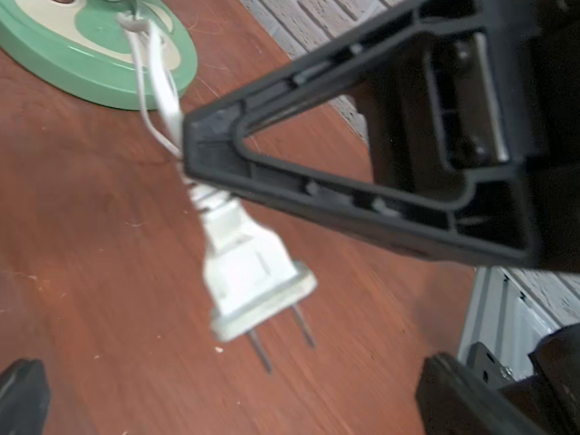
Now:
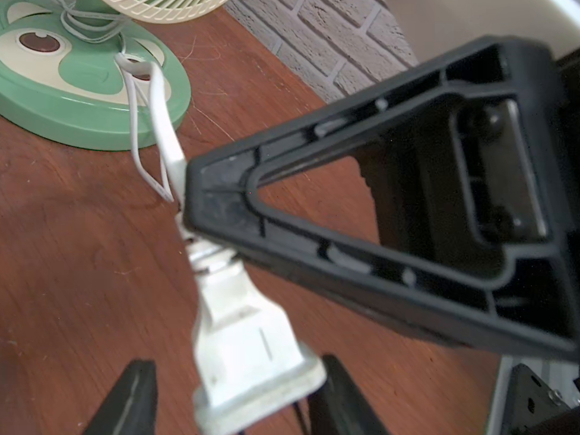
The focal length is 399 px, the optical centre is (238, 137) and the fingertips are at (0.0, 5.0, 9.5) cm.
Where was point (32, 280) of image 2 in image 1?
[49, 222]
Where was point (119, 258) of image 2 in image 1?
[130, 210]
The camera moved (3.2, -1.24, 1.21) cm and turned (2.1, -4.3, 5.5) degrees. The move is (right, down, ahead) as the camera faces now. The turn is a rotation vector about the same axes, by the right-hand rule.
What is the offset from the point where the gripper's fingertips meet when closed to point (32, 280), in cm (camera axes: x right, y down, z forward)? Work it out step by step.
Same point in image 1: (49, 222)
Lens distortion: small
Without the rotation = (49, 222) rotated by (-2.1, 4.3, -5.5) degrees = (92, 250)
Parallax in x = 92 - 32 = 60 px
Pixels from centre = 92 - 238 = -146 px
Depth = (focal length · move right - pixels from centre · move ahead) / parallax = (399 · 3.2 - (-146) · 1.21) / 60 = (1276.8 - (-176.66)) / 60 = 1453.46 / 60 = 24.2 cm
Right of the camera ≈ -12.4 cm
Down from the camera ≈ 8.1 cm
From the fingertips = (right, down, depth) - fingertips = (-12.4, 8.1, 24.2) - (0.0, 5.0, 9.5) = (-12.4, 3.1, 14.7) cm
Between the fingers? no
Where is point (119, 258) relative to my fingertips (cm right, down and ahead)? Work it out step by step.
Same point in image 1: (130, 210)
Lens distortion: small
Without the rotation = (130, 210) rotated by (-2.1, 4.3, -5.5) degrees = (169, 232)
Parallax in x = 169 - 119 = 50 px
Pixels from centre = 169 - 238 = -69 px
Depth = (focal length · move right - pixels from centre · move ahead) / parallax = (399 · 3.2 - (-69) · 1.21) / 50 = (1276.8 - (-83.49)) / 50 = 1360.29 / 50 = 27.2 cm
Right of the camera ≈ -8.1 cm
Down from the camera ≈ 7.7 cm
From the fingertips = (right, down, depth) - fingertips = (-8.1, 7.7, 27.2) - (0.0, 5.0, 9.5) = (-8.1, 2.7, 17.7) cm
Between the fingers? no
